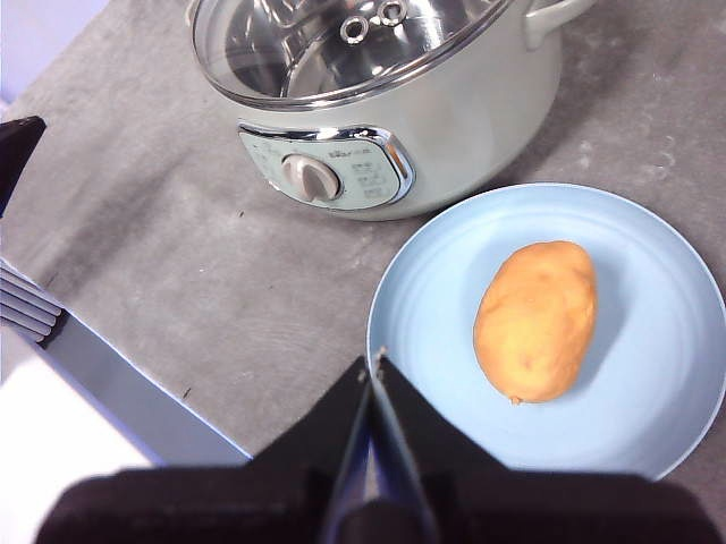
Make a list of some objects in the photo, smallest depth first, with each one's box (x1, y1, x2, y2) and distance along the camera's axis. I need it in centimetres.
1. orange potato: [473, 241, 597, 403]; 26.4 cm
2. electric cooking pot: [188, 0, 594, 220]; 28.4 cm
3. light blue plate: [368, 184, 726, 478]; 28.5 cm
4. clear glass lid: [193, 0, 513, 110]; 41.5 cm

